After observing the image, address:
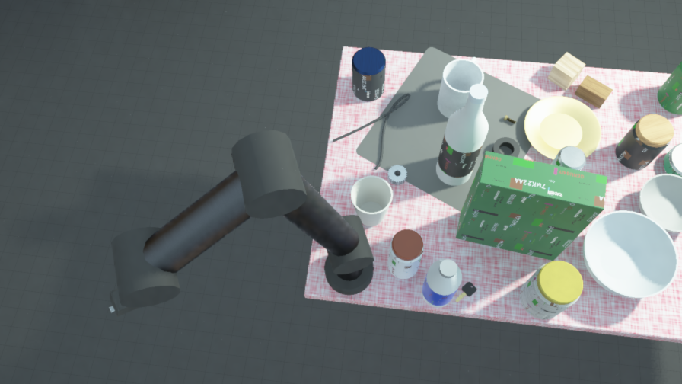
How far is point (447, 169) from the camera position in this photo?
119.8 cm

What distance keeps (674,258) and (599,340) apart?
0.77 m

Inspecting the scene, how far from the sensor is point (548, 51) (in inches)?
87.49

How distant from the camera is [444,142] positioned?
44.97 inches

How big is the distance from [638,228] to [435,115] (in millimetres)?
477

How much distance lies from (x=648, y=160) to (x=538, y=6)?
4.258 ft

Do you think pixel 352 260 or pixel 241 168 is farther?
pixel 352 260

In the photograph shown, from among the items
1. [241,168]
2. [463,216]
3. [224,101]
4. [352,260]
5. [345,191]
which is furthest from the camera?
[224,101]

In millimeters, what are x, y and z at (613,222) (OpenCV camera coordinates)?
(542, 60, 1168)

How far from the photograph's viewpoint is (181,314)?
186.5 cm

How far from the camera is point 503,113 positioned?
4.323ft

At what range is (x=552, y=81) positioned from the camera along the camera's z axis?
134.5 centimetres

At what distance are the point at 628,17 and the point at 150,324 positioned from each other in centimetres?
207.9

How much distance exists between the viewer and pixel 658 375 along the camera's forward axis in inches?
68.55

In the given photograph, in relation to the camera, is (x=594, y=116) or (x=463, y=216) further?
(x=594, y=116)

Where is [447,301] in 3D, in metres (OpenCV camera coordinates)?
(0.203, 0.207, 1.113)

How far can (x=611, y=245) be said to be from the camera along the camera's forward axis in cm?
118.1

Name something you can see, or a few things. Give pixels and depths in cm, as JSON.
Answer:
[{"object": "cup", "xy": [371, 199], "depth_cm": 123.0}, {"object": "can", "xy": [368, 74], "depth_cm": 124.4}, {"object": "block", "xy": [565, 71], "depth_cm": 129.9}]
